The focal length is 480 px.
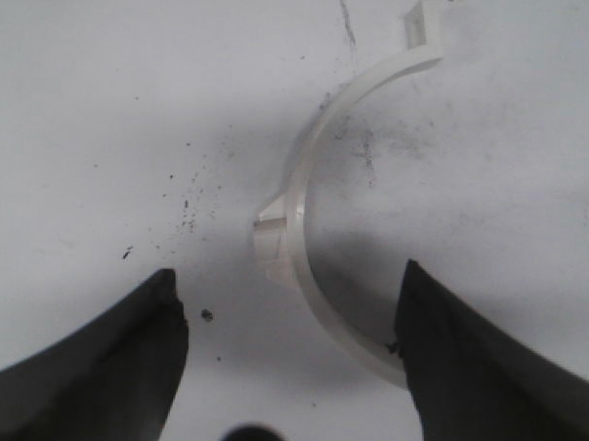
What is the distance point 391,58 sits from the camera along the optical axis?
6.97 inches

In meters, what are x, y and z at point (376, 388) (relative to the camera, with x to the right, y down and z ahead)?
(0.031, 0.064, 0.188)

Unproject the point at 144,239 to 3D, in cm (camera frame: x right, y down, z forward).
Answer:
(-5.7, 0.7, 18.2)

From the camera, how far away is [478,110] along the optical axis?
18.0cm

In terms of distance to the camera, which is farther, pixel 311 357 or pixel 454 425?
pixel 311 357

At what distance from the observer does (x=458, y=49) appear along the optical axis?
17.9 centimetres

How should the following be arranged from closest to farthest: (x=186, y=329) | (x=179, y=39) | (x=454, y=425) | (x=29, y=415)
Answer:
1. (x=29, y=415)
2. (x=454, y=425)
3. (x=186, y=329)
4. (x=179, y=39)

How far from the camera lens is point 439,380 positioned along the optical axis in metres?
0.10

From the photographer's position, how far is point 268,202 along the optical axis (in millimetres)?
182

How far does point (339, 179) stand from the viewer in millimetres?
181

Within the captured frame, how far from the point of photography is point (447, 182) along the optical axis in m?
0.18

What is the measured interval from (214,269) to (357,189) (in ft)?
0.20

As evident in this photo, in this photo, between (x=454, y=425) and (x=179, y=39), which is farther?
(x=179, y=39)

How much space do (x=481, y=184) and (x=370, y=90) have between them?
0.182ft

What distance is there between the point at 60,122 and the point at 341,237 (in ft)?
0.37

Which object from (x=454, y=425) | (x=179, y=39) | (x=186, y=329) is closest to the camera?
(x=454, y=425)

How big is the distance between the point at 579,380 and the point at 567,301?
0.13 m

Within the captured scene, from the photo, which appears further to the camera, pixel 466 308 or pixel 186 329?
pixel 186 329

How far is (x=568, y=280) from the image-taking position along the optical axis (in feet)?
0.61

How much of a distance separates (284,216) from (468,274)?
74 millimetres

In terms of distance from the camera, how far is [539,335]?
0.616ft

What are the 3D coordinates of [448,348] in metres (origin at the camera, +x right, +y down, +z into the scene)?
(0.030, 0.025, 0.096)

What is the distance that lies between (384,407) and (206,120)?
12.9 cm
